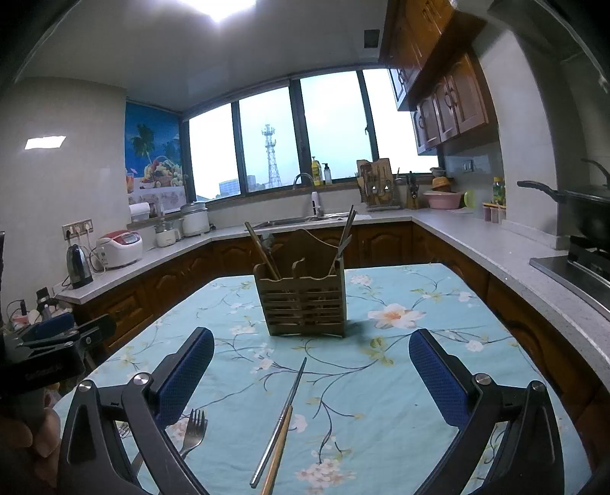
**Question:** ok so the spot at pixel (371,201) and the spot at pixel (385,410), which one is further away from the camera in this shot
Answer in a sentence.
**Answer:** Of the spot at pixel (371,201) and the spot at pixel (385,410), the one with the larger depth is the spot at pixel (371,201).

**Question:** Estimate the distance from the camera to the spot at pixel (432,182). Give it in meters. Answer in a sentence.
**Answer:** From where the picture was taken, the spot at pixel (432,182) is about 1.62 m away.

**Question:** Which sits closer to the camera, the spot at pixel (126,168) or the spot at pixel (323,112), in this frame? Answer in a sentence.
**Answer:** Out of the spot at pixel (126,168) and the spot at pixel (323,112), closest to the camera is the spot at pixel (126,168).

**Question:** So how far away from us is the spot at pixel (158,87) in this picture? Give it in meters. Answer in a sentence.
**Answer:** The depth of the spot at pixel (158,87) is 1.31 m.

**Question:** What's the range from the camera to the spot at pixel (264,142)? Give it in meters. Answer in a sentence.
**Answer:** The camera is separated from the spot at pixel (264,142) by 2.05 m.

